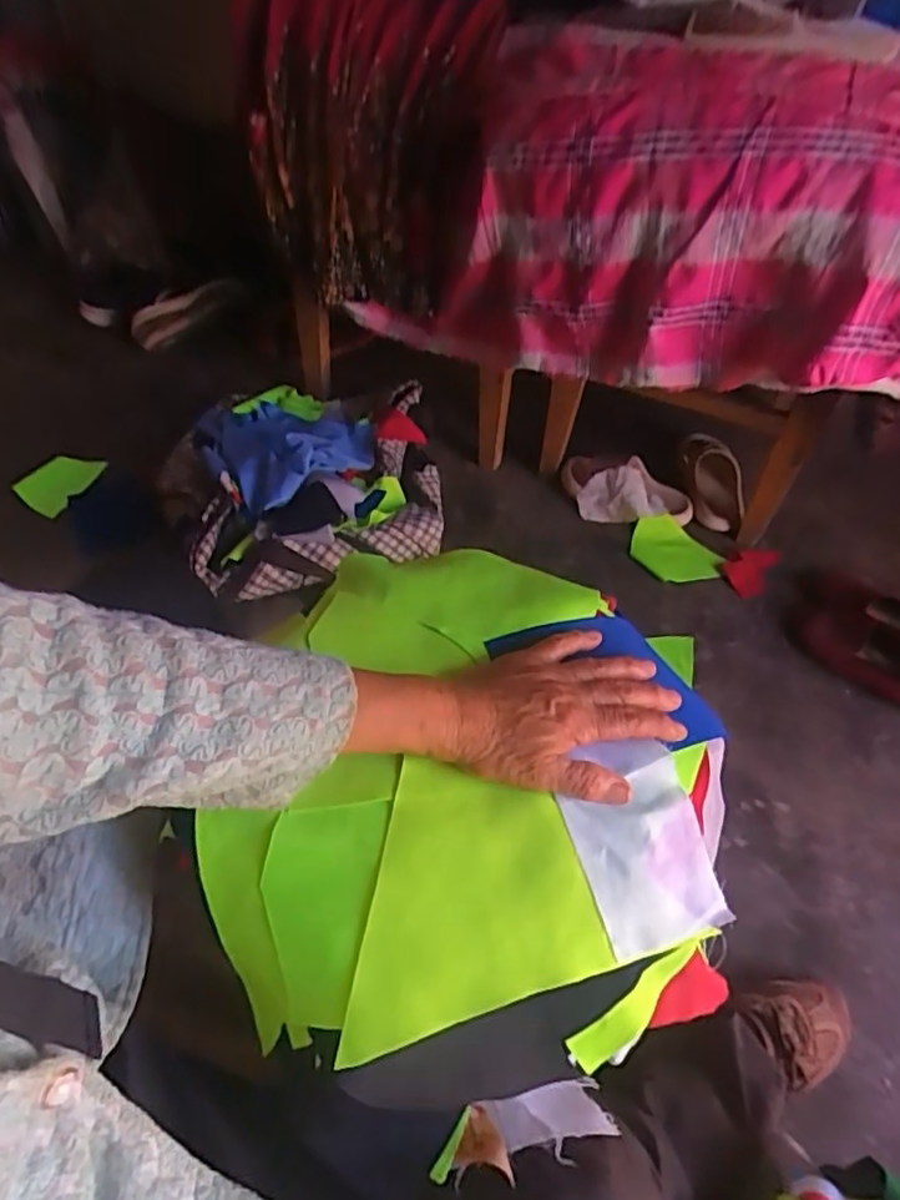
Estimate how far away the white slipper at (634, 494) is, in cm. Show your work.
Opposite edges: (563, 489), (681, 491)
True size across the line of sight ≈ 20.2 cm
Size in the image = √((681 - 563)² + (491 - 489)²) = 118 px
Focal length ≈ 720 px
Distance = focal length × true size / size in the image = 720 × 20.2 / 118 = 123.3 cm
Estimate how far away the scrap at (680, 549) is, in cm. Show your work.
Opposite edges: (641, 517), (717, 579)
True size across the line of sight ≈ 16.0 cm
Size in the image = √((717 - 641)² + (579 - 517)²) = 98 px
Distance = focal length × true size / size in the image = 720 × 16.0 / 98 = 117.6 cm
